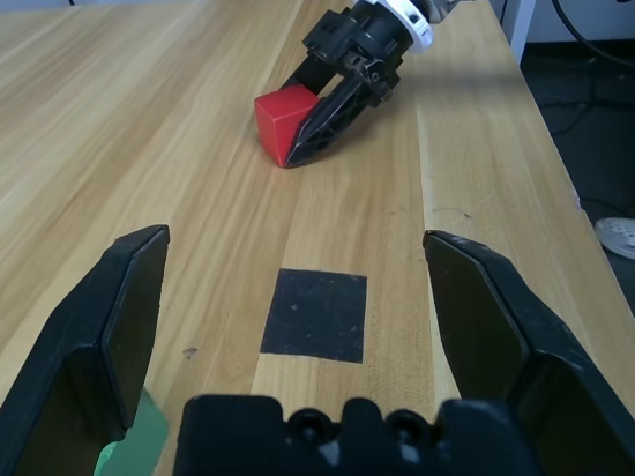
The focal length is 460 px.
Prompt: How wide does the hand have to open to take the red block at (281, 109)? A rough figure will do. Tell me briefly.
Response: 4cm, roughly.

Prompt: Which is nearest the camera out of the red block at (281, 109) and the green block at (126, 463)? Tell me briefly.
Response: The green block is nearer the lens.

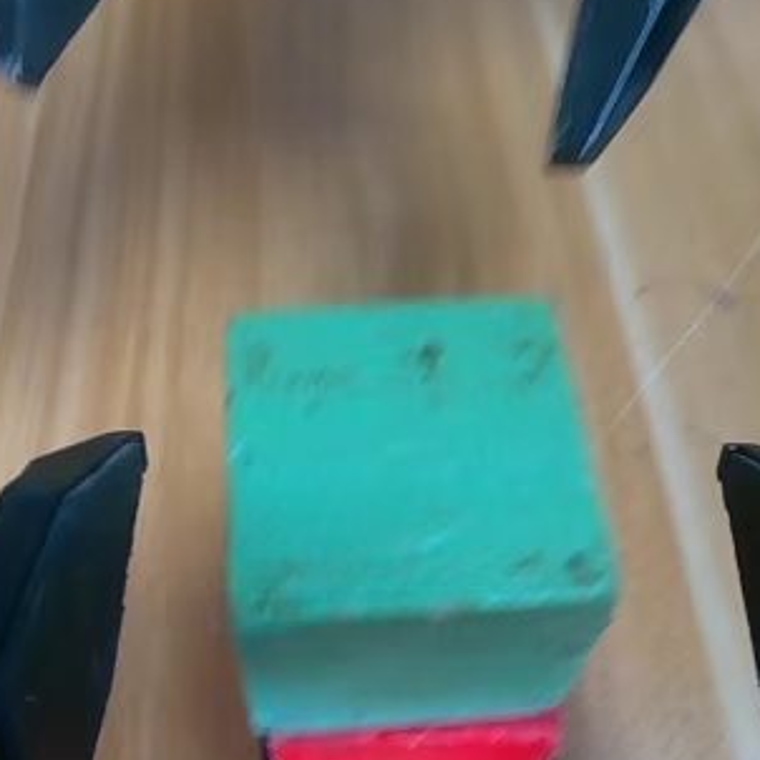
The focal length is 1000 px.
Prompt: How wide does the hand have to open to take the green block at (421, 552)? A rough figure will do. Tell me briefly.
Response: 4cm, roughly.

